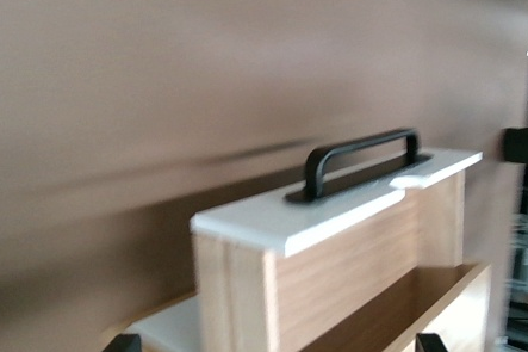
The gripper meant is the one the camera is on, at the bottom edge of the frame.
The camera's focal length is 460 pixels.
In the end effector frame, the vertical misalignment between the approach axis and the handle at 320,156 is 5.6 cm up.
The handle at 320,156 is positioned to the gripper's right.
